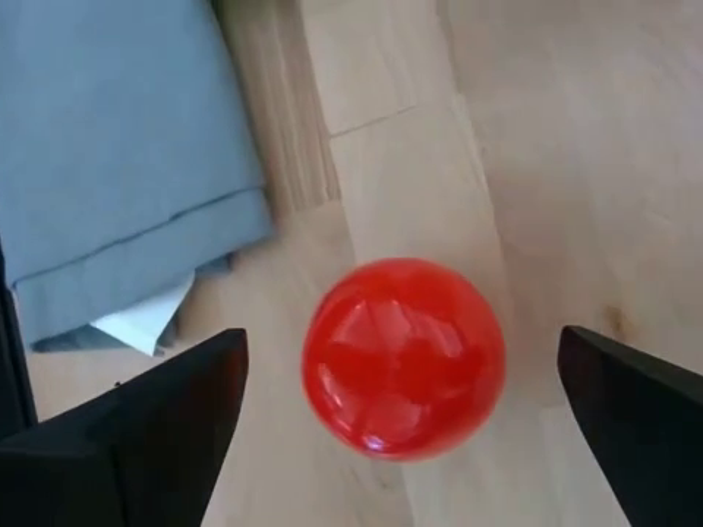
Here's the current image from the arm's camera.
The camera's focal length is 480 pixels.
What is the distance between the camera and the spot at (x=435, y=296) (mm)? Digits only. 119
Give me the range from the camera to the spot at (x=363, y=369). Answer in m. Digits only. 0.119
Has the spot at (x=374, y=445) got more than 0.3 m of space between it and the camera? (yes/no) no
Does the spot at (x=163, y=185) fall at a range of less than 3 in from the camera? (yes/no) no
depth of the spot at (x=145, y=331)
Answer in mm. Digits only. 193
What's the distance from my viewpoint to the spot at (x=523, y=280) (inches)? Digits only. 5.6
